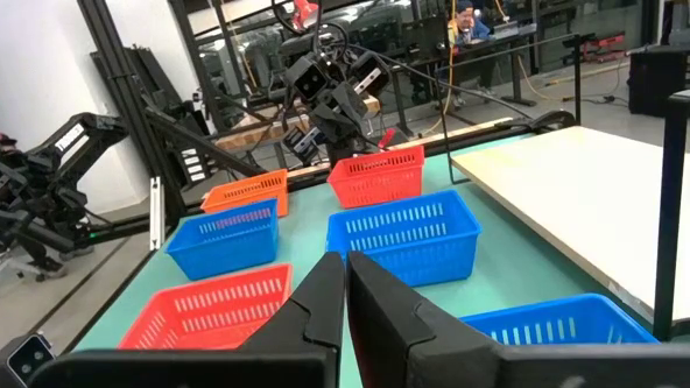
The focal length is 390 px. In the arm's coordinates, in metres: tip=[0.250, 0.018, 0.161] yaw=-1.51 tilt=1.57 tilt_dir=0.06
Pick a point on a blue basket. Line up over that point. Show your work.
Blue basket: pixel (225, 242)
Going straight down, the gripper lands: below the picture
Offset right in the picture ≈ -0.157 m
Offset up in the picture ≈ 0.340 m
Picture right, in the arm's axes = (cos(yaw), sin(yaw)) = (cos(-1.51), sin(-1.51)) = (0.061, -0.998)
Picture up, in the arm's axes = (-sin(yaw), cos(yaw)) = (0.998, 0.061)
Move = offset right × picture right + offset up × picture up = -0.157 × (0.061, -0.998) + 0.340 × (0.998, 0.061) = (0.330, 0.177) m
Goal = tip + move = (0.250, 0.018) + (0.330, 0.177) = (0.580, 0.195) m
Length of the move = √(0.330² + 0.177²) = 0.374 m
Already lined up (within 0.02 m)? 0.374 ≥ 0.02, so no
